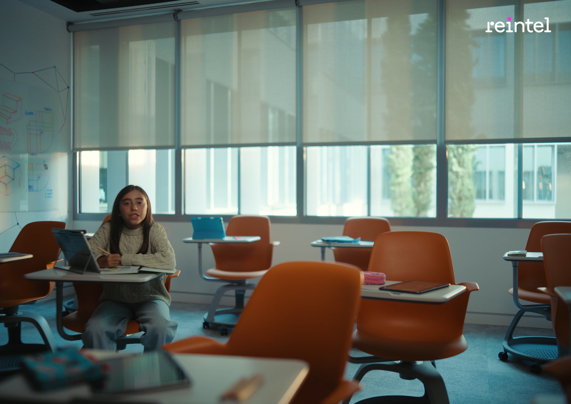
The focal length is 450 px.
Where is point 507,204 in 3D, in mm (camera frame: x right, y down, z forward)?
(2269, 29, 4613)

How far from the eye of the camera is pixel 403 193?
9.18 meters

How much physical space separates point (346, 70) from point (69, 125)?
368cm

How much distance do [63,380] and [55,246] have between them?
280cm

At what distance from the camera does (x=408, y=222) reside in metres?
4.75

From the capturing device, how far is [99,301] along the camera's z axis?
9.02ft

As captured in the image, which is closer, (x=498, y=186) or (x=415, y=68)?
(x=415, y=68)

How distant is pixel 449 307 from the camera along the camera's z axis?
242cm

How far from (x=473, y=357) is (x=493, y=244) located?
1418 millimetres

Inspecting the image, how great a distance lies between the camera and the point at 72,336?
2613 millimetres

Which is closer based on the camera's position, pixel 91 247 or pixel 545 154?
pixel 91 247

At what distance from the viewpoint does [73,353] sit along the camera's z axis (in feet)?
3.69

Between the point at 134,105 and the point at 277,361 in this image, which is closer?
the point at 277,361

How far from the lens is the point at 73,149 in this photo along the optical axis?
19.7 feet

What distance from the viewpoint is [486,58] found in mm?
4527

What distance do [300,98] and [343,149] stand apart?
5.62ft

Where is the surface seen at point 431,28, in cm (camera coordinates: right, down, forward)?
(151, -179, 468)

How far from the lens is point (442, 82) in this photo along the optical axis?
467cm

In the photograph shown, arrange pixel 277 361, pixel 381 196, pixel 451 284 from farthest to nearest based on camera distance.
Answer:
pixel 381 196, pixel 451 284, pixel 277 361

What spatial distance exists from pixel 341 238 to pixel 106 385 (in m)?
3.11

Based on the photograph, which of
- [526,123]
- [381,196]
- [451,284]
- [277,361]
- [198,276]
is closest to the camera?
[277,361]

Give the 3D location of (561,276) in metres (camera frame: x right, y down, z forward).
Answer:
(1.52, 0.41, 2.48)

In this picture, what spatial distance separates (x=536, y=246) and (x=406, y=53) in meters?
2.33
